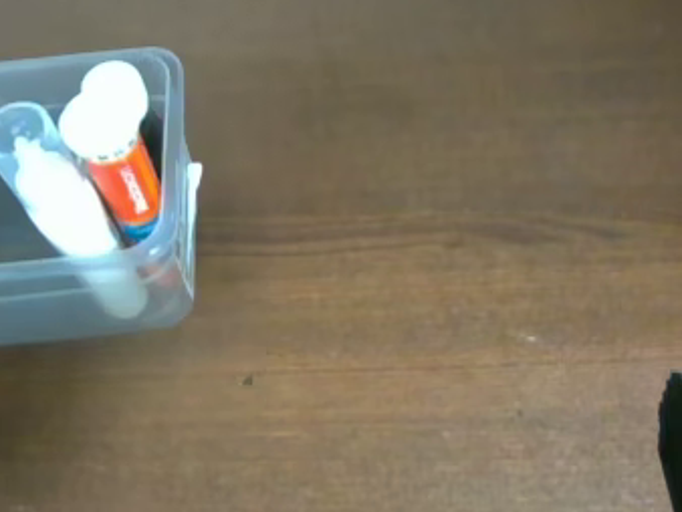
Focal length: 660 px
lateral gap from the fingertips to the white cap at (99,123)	8.3 centimeters to the left
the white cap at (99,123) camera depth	27.9 centimeters
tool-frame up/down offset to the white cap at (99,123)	2.2 centimeters down
